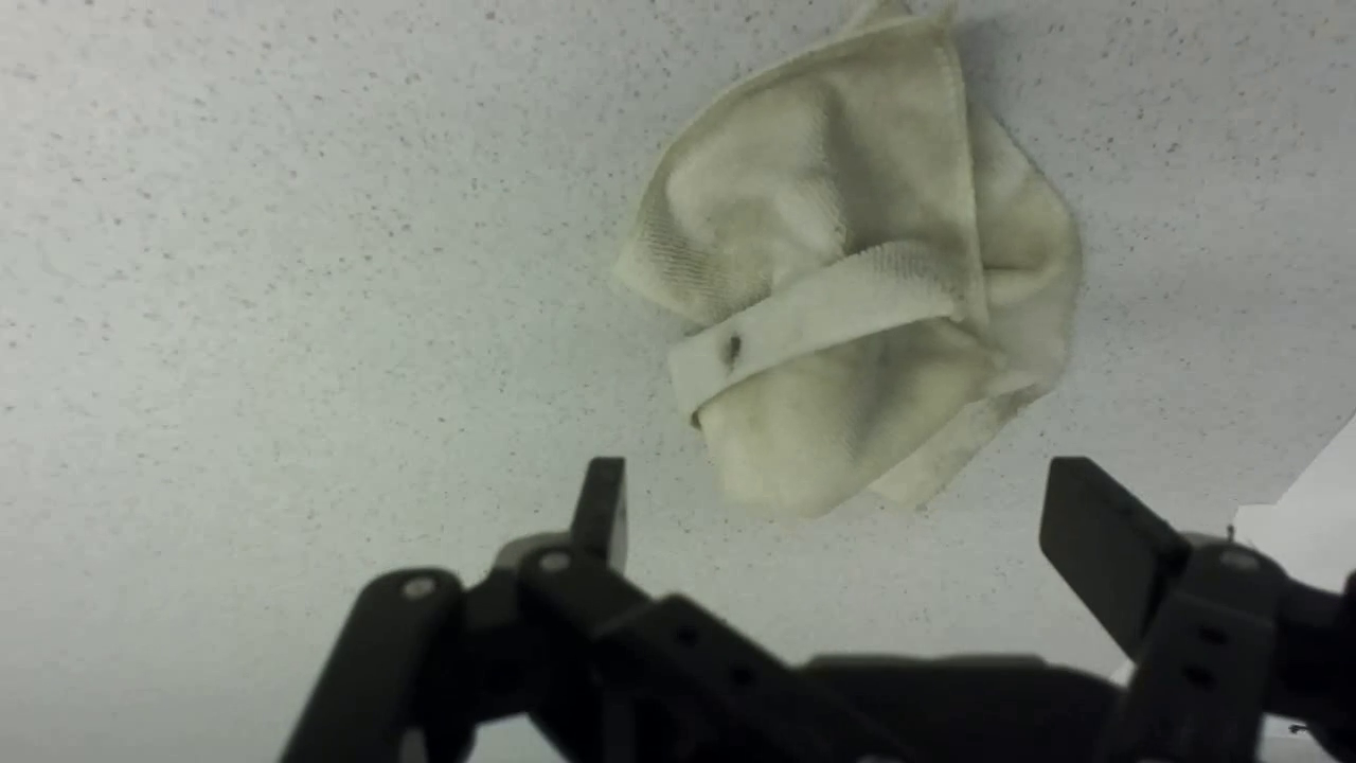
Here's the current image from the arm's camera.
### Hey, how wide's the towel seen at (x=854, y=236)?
15.7 cm

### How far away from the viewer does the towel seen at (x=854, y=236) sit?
28.5 cm

